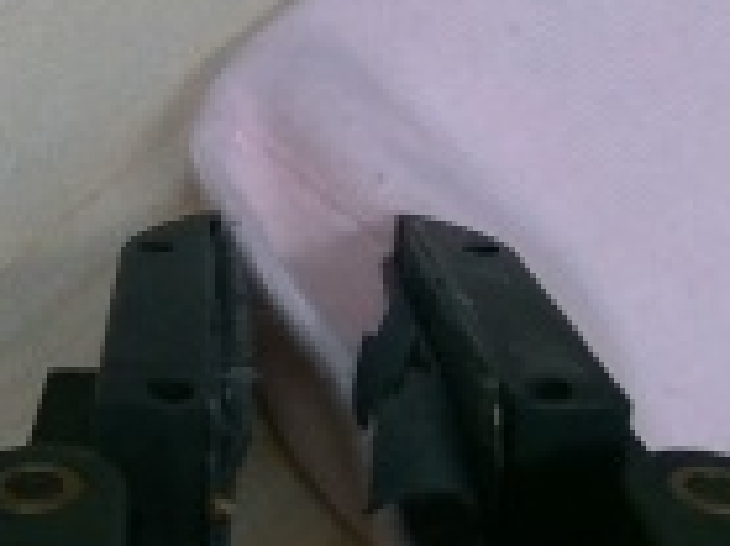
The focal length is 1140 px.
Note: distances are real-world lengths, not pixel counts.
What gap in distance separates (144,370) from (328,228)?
0.029 metres

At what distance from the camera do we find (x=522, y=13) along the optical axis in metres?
0.128

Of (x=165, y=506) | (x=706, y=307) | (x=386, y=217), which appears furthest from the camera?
(x=706, y=307)

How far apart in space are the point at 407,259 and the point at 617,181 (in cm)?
3.0

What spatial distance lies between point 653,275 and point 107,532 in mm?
67

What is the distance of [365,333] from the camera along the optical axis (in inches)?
3.85

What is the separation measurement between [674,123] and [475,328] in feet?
0.192

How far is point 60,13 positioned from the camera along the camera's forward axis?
11.5 centimetres

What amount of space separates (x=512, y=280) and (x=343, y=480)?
24mm

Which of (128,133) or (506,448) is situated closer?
(506,448)

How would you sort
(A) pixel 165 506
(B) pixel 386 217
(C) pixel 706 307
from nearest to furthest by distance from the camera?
(A) pixel 165 506 → (B) pixel 386 217 → (C) pixel 706 307

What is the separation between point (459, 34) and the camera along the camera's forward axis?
11.9cm

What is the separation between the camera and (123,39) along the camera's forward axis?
0.116 meters

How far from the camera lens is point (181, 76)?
0.117 meters

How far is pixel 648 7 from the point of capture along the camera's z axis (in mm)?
133

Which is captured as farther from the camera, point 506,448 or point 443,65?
point 443,65

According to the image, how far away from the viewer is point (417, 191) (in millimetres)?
105

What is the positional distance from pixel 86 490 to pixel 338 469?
0.120 feet

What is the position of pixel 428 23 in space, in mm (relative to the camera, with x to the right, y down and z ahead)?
(6, -25, 117)

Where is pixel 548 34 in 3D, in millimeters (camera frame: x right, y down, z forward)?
(20, -26, 128)

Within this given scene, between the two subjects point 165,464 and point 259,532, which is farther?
point 259,532

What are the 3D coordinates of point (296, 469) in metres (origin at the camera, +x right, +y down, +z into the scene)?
(-0.006, 0.018, 0.102)

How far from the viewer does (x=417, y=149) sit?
0.349 ft
